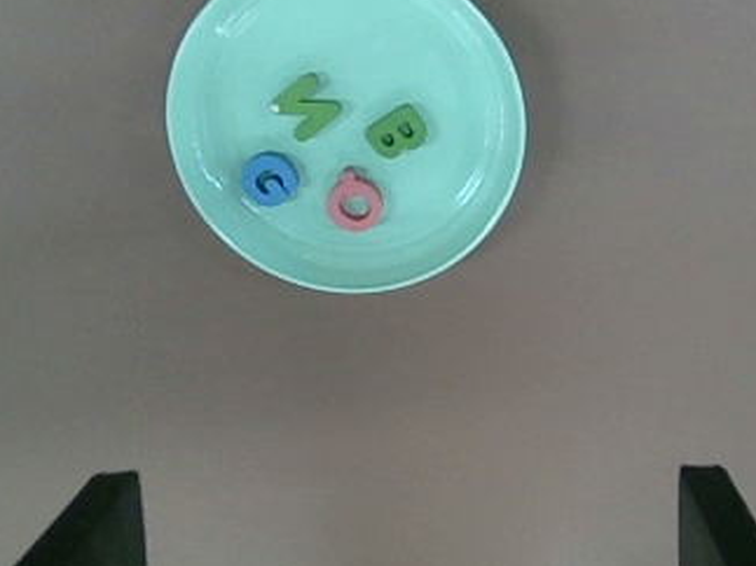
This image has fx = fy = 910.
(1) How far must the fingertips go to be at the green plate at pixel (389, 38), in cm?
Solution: 36.4 centimetres
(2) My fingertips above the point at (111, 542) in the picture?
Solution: yes
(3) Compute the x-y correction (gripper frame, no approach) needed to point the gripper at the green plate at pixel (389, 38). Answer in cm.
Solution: left 3.1 centimetres, then up 8.3 centimetres
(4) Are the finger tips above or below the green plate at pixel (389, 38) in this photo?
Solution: below
